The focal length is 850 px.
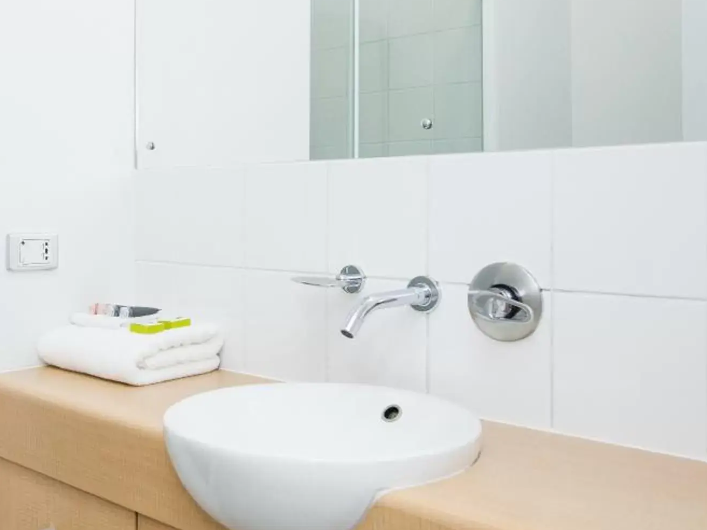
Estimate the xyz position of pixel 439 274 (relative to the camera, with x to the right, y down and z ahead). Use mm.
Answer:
(134, 15, 1449)

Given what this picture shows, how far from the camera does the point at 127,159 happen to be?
74.5 inches

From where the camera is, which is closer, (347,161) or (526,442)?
(526,442)

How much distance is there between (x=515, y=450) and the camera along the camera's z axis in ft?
4.05

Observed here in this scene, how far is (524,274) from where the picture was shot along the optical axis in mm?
1356

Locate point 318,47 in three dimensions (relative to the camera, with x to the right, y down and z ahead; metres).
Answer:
(-0.07, -0.43, 1.69)

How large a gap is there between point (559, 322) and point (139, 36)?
1144 mm

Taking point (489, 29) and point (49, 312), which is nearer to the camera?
point (489, 29)

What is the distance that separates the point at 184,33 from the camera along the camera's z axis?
6.06 ft

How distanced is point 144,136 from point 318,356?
2.23ft

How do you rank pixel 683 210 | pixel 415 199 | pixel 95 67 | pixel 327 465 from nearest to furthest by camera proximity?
pixel 327 465 < pixel 683 210 < pixel 415 199 < pixel 95 67

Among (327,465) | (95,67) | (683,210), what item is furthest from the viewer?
(95,67)

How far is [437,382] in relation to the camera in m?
1.46

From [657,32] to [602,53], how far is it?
0.25 ft

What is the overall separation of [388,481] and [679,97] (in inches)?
27.2

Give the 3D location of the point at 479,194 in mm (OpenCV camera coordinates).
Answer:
(191, -114, 1405)

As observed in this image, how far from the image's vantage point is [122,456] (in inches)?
50.5

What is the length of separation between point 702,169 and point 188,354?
94 cm

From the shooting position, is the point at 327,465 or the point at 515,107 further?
the point at 515,107

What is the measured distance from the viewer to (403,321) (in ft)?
4.90

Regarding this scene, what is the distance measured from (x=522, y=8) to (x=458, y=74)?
0.47ft

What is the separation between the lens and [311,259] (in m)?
1.61

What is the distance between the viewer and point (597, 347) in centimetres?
131
